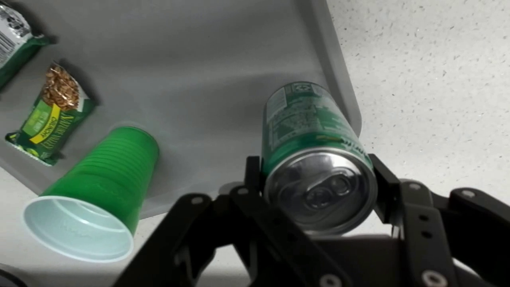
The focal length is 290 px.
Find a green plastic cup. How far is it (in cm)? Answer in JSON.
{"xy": [80, 218], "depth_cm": 29.2}
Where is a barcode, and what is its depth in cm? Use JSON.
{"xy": [8, 45], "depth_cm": 24.9}
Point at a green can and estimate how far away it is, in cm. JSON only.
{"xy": [317, 168], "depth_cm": 13.4}
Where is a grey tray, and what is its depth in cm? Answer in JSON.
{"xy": [181, 64], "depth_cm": 27.7}
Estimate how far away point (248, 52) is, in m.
0.267
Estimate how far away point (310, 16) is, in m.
0.238
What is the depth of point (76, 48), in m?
0.274
